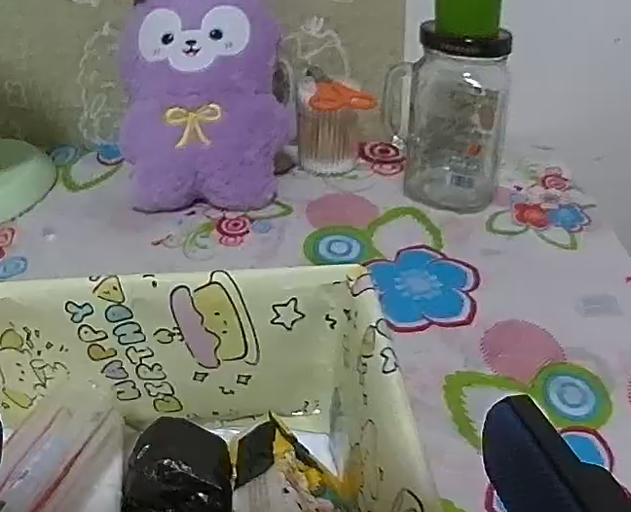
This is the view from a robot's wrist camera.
Query: Which of the point at [94, 9] and the point at [227, 277] is at the front, depth-wise?
Result: point at [227, 277]
Query: please estimate depth for the point at [602, 155]
Use metres. Digits only.
Result: 0.610
Query: How far back from the lens is the point at [191, 222] (metres)? Digits only.
Result: 0.462
